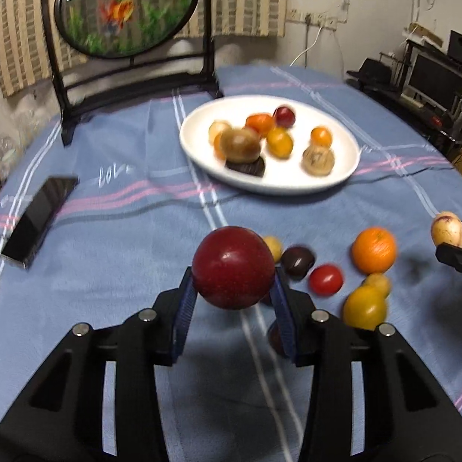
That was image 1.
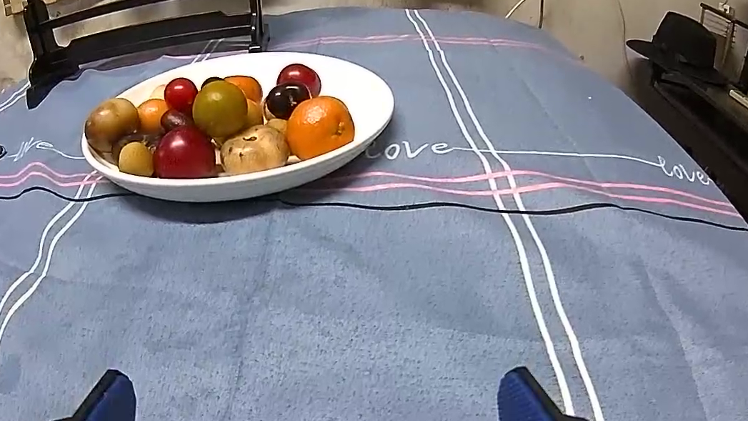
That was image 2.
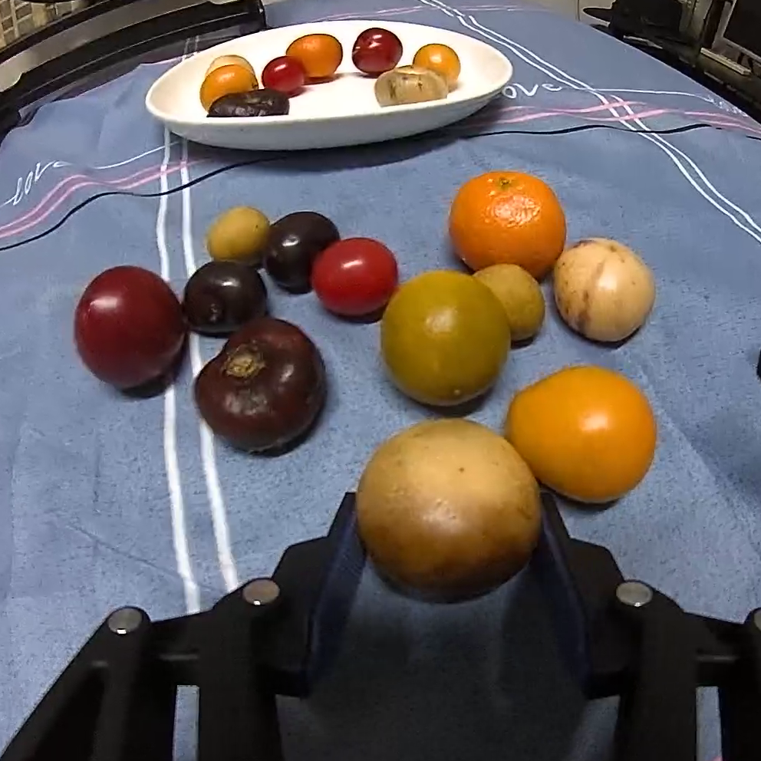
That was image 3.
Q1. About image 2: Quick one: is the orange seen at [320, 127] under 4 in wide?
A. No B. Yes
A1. B

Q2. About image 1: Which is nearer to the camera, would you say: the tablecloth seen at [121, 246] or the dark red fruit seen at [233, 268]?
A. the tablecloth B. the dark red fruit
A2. B

